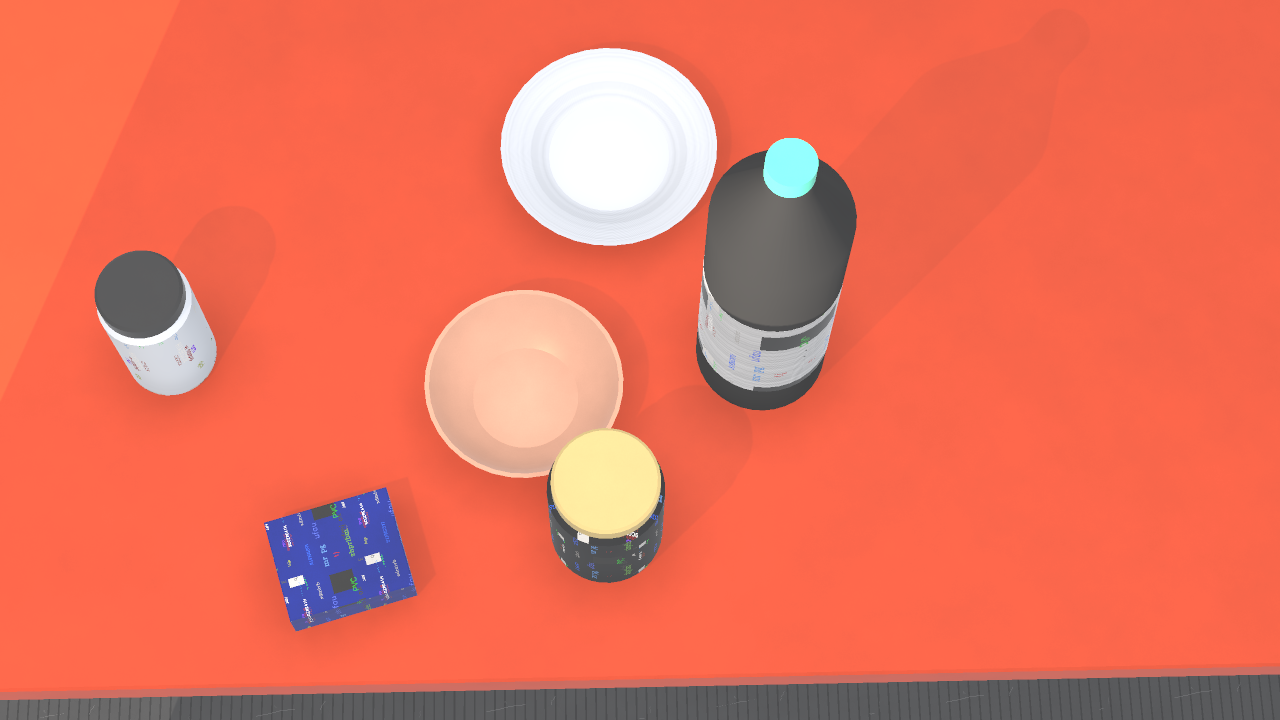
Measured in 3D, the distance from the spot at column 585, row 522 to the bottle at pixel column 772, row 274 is 0.2 m.
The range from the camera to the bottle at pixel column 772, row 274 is 1.4 m.
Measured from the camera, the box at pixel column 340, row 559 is 1.5 m away.
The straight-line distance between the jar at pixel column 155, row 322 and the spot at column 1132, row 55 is 0.7 m.
